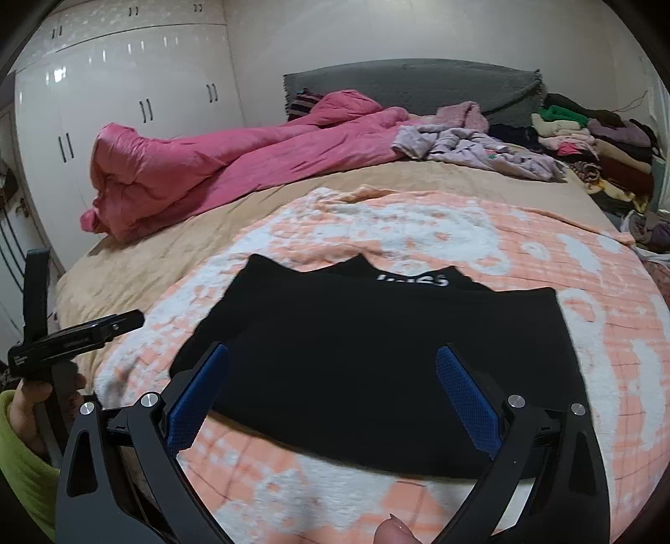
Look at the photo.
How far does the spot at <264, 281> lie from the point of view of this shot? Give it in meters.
The distance from the camera to the spot at <264, 281> is 0.334 meters.
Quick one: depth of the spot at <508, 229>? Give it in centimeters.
Seen from the camera, the spot at <508, 229> lies at a depth of 41.5 centimeters.
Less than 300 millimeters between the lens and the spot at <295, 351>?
yes
